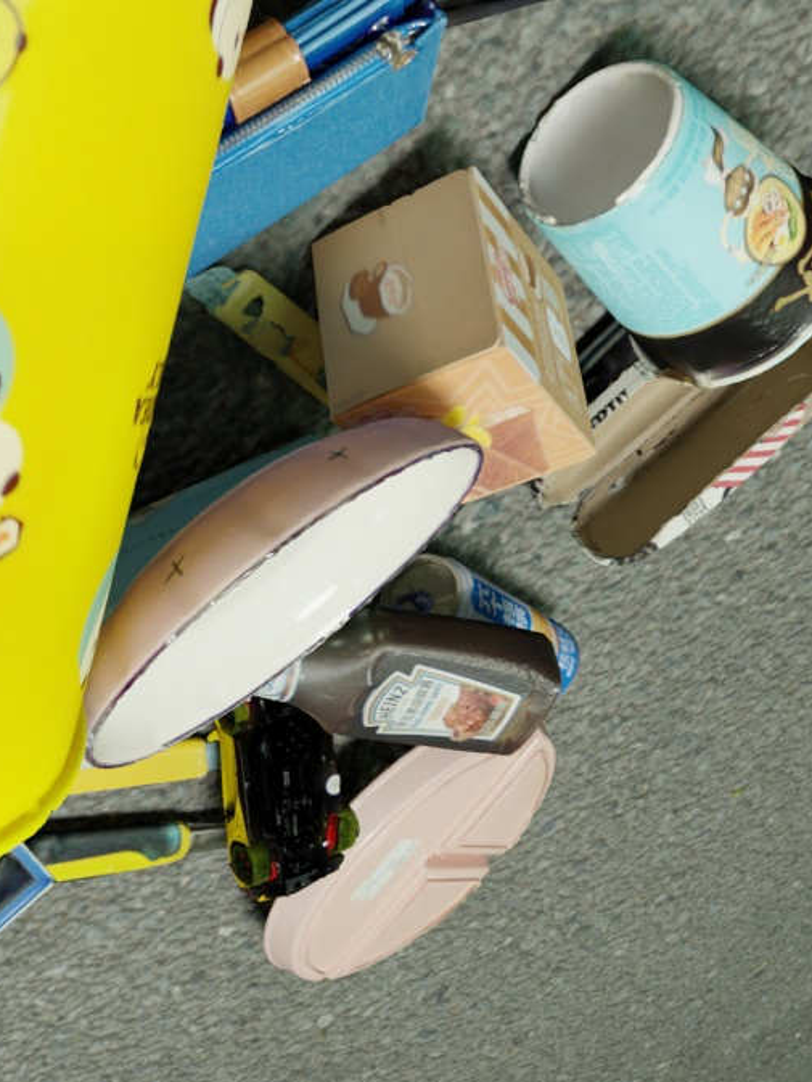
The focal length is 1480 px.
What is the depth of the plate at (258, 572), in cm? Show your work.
Opposite edges: (86, 759), (483, 449)
Real size ≈ 19.5 cm
Apparent size = sqrt((483 - 86)^2 + (759 - 449)^2) = 504 px
Distance = focal length * real size / apparent size = 1480 * 19.5 / 504 = 57.3 cm
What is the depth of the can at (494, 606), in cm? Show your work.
Opposite edges: (392, 579), (577, 667)
Real size ≈ 11.3 cm
Apparent size = sqrt((577 - 392)^2 + (667 - 579)^2) = 205 px
Distance = focal length * real size / apparent size = 1480 * 11.3 / 205 = 81.6 cm
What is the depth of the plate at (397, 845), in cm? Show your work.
Opposite edges: (537, 731), (309, 981)
Real size ≈ 21.1 cm
Apparent size = sqrt((537 - 309)^2 + (981 - 731)^2) = 338 px
Distance = focal length * real size / apparent size = 1480 * 21.1 / 338 = 92.4 cm
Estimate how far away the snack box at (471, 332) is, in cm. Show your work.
Opposite edges: (416, 190), (477, 498)
Real size ≈ 13.1 cm
Apparent size = sqrt((477 - 416)^2 + (498 - 190)^2) = 314 px
Distance = focal length * real size / apparent size = 1480 * 13.1 / 314 = 61.7 cm
